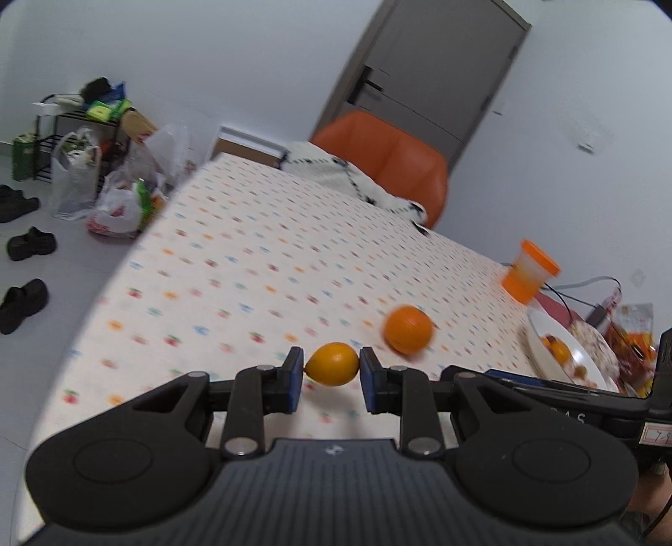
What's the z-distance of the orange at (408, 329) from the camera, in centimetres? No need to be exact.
Approximately 24 centimetres
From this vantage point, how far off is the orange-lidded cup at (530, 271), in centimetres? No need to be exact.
Approximately 52 centimetres
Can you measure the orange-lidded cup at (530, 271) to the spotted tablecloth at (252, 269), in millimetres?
Approximately 519 millimetres
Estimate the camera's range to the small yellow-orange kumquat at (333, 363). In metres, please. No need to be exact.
Approximately 0.14 metres
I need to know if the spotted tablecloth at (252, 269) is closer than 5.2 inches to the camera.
No
